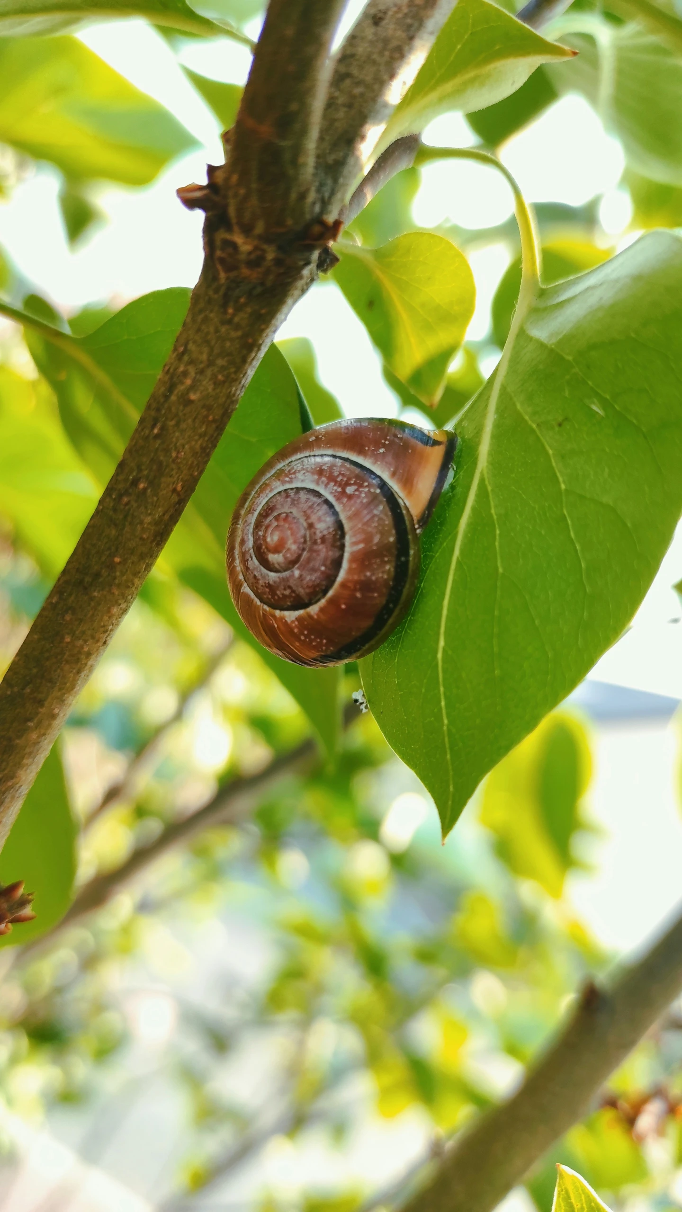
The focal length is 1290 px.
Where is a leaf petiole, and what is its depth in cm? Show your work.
Position in the image: (519, 210)
Opposite edges: (455, 148), (539, 285)
Size in pixels = sqrt((539 - 455)^2 + (285 - 148)^2) = 161 px
Actual size ≈ 1.3 cm
Distance from the camera = focal length * actual size / size in pixels = 1290 * 1.3 / 161 = 10.4 cm
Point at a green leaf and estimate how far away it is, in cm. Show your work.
Position in the image: (242, 451)
Opposite edges: (107, 320), (336, 738)
Size in pixels = sqrt((336 - 107)^2 + (738 - 320)^2) = 477 px
Actual size ≈ 4.3 cm
Distance from the camera = focal length * actual size / size in pixels = 1290 * 4.3 / 477 = 11.6 cm
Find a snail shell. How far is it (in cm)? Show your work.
Position in the image: (334, 538)
Opposite edges: (271, 650), (402, 422)
Size in pixels = sqrt((402 - 271)^2 + (650 - 422)^2) = 263 px
Actual size ≈ 2.2 cm
Distance from the camera = focal length * actual size / size in pixels = 1290 * 2.2 / 263 = 10.8 cm
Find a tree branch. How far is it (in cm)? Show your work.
Position in the image: (201, 822)
Opposite edges: (38, 940), (358, 713)
Size in pixels = sqrt((358 - 38)^2 + (940 - 713)^2) = 392 px
Actual size ≈ 6.0 cm
Distance from the camera = focal length * actual size / size in pixels = 1290 * 6.0 / 392 = 19.7 cm
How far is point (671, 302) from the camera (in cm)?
8.4
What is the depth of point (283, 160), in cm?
7.5
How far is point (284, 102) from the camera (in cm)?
7.4
